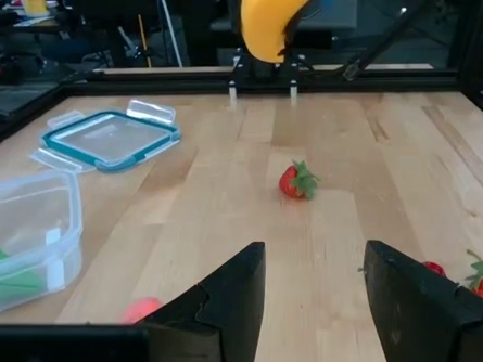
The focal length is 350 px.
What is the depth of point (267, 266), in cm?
29.2
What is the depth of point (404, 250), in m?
0.303
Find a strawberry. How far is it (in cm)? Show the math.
Pixel: (297, 183)
Edge pixels: (286, 170), (313, 194)
Size in the image = sqrt((313 - 286)^2 + (194 - 170)^2) = 36 px
Actual size ≈ 3.7 cm
Distance from the camera = focal length * actual size / size in the image = 350 * 3.7 / 36 = 36.0 cm
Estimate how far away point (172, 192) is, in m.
0.384
